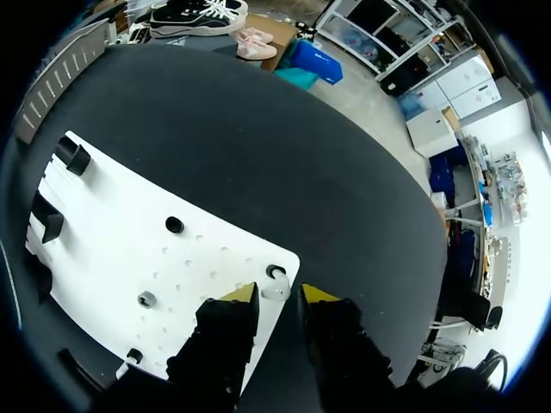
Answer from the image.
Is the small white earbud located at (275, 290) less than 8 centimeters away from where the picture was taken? No
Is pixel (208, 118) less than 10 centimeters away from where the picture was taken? No
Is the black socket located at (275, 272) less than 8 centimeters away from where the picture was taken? No
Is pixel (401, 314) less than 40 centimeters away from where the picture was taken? Yes
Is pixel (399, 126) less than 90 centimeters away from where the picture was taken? No
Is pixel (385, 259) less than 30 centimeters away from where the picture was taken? Yes
